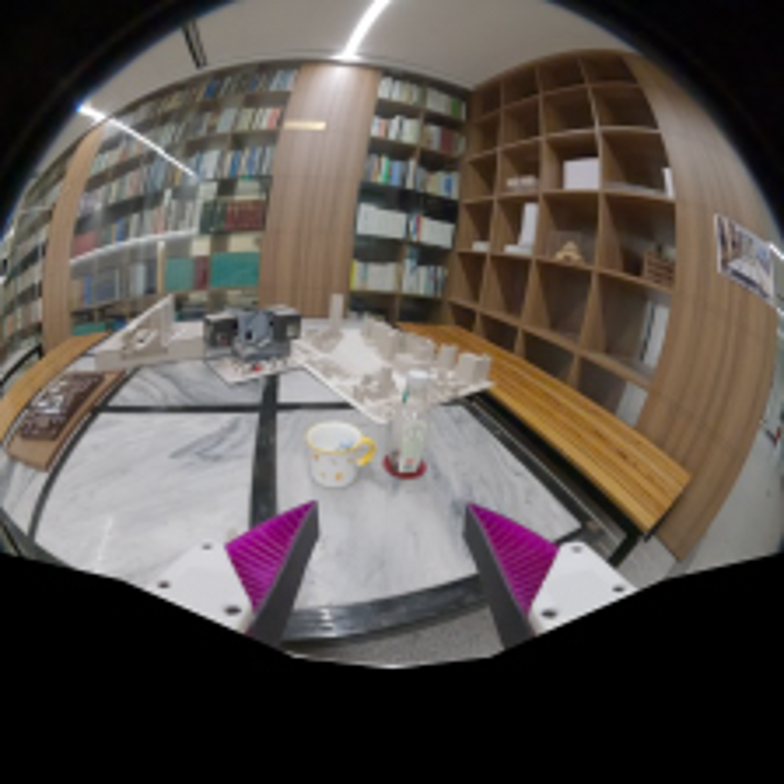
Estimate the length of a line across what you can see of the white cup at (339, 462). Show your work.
Actual size ~ 12.5 cm
Opposite edges: (339, 421), (339, 488)
Size in the image = 488 - 421 = 67 px
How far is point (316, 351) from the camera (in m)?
1.203
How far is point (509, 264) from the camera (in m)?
2.296
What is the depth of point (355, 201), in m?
2.178
